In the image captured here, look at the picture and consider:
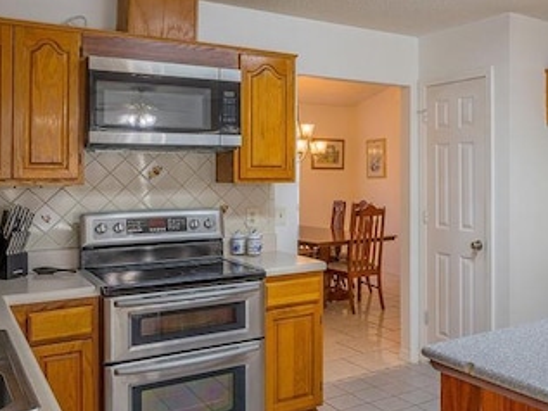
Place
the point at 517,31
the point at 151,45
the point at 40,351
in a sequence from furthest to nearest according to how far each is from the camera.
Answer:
the point at 517,31
the point at 151,45
the point at 40,351

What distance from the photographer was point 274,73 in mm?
3426

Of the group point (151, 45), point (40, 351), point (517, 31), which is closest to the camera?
point (40, 351)

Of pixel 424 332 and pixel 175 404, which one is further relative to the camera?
pixel 424 332

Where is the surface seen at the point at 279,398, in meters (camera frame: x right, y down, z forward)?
(0.03, 1.05, 3.18)

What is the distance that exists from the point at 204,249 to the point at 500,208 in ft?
6.40

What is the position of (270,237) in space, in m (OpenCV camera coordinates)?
(-0.02, 0.21, 3.82)

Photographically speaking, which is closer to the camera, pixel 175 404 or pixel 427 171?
pixel 175 404

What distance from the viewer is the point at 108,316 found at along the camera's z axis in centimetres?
265

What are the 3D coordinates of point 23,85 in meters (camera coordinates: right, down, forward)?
(-1.16, -0.55, 2.81)

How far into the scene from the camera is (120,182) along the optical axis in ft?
10.9

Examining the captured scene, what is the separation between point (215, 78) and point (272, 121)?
44cm

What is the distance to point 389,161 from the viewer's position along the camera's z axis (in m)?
8.08

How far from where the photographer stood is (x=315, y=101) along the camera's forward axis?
842cm

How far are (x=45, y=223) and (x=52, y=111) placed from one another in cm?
62

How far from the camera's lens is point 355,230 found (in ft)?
19.7

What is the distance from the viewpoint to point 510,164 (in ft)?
12.5

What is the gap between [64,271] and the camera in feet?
9.97

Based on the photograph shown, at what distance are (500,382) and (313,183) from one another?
7088 millimetres

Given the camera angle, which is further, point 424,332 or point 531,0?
point 424,332

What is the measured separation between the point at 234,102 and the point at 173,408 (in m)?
1.59

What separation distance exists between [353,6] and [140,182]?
1.67 meters

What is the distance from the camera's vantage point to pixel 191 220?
135 inches
